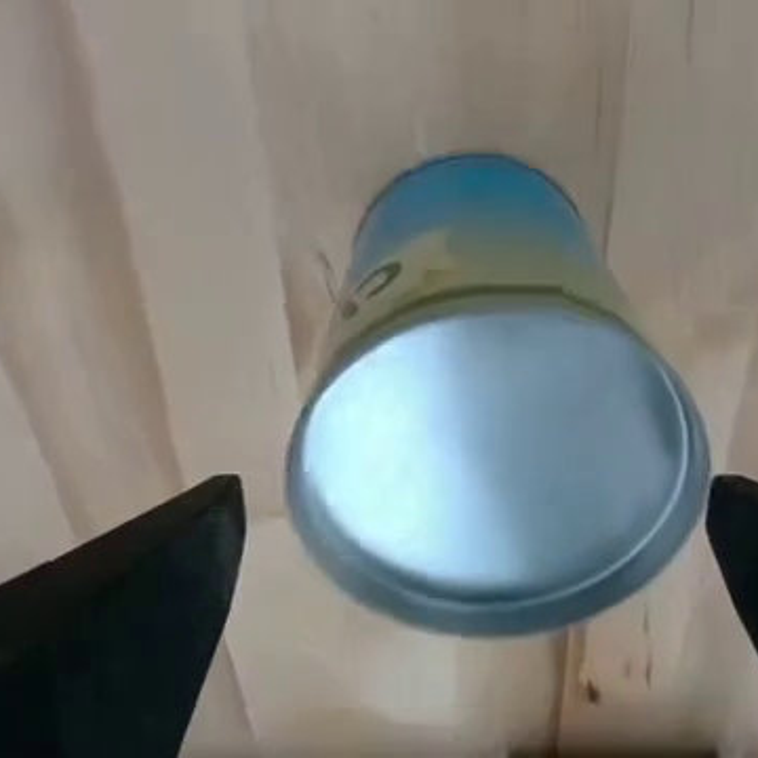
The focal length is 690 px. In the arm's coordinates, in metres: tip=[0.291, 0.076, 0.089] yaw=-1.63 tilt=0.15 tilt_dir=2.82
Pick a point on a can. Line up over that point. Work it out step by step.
Can: pixel (479, 455)
Going straight down, the gripper lands at: (489, 478)
Error right in the picture ≈ -0.002 m
Error up in the picture ≈ 0.004 m
Picture right, in the arm's axes = (cos(yaw), sin(yaw)) = (cos(-1.63), sin(-1.63)) = (-0.059, -0.998)
Picture up, in the arm's axes = (-sin(yaw), cos(yaw)) = (0.998, -0.059)
Move = error right * picture right + error up * picture up = -0.002 * (-0.059, -0.998) + 0.004 * (0.998, -0.059) = (0.004, 0.002) m
New position = tip + move = (0.291, 0.076) + (0.004, 0.002) = (0.295, 0.078) m
Distance to move = sqrt(0.004^2 + 0.002^2) = 0.004 m
Lined up already (within 0.02 m)? 0.004 < 0.02, so yes
